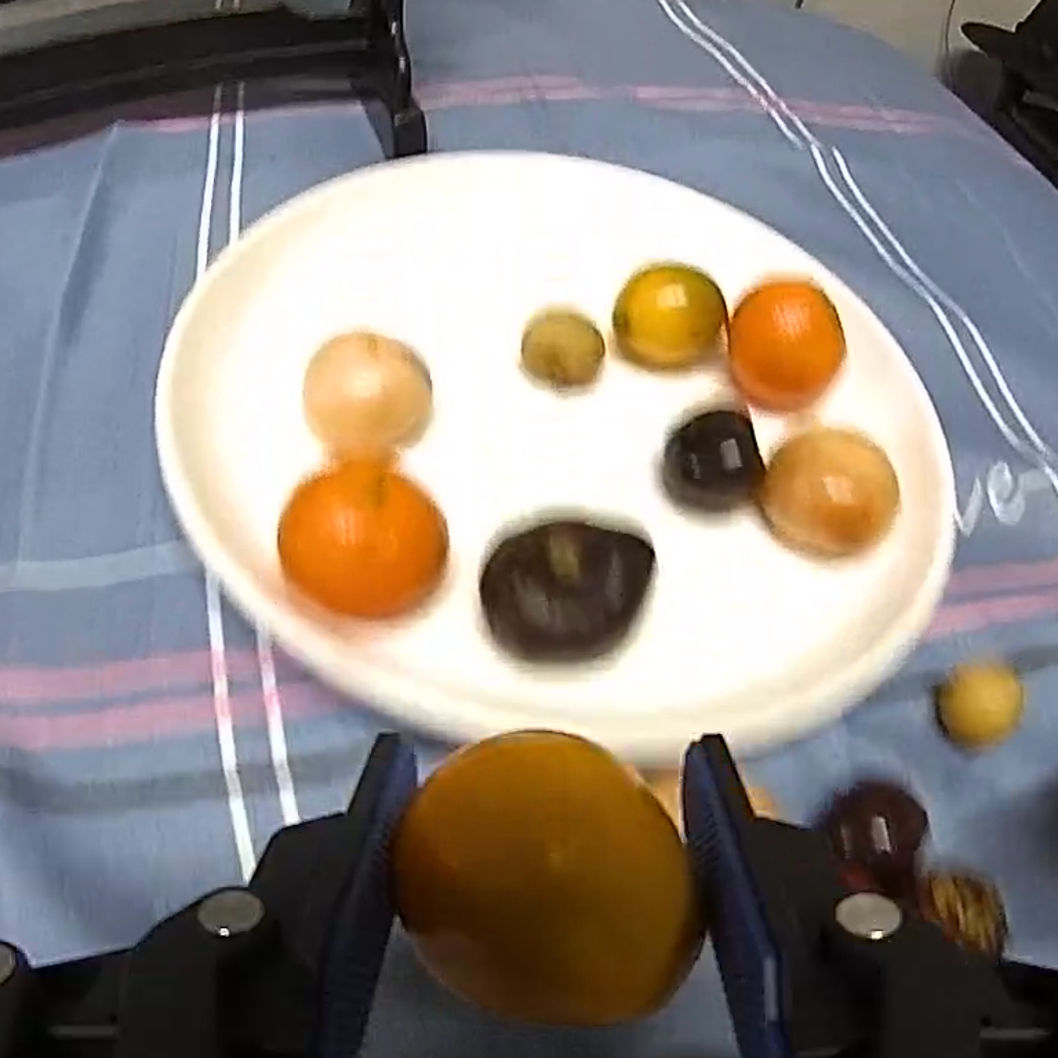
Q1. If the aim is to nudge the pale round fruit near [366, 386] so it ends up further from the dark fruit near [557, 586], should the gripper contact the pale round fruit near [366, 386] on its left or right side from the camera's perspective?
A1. Right

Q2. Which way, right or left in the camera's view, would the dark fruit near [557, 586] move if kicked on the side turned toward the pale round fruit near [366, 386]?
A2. Right

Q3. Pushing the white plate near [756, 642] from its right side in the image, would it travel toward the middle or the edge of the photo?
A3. The middle

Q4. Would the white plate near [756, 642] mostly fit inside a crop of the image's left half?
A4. No

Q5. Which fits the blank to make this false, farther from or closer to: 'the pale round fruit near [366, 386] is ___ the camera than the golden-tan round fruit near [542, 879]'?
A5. Closer to

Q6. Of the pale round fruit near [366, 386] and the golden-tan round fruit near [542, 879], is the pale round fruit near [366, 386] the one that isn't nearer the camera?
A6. Yes

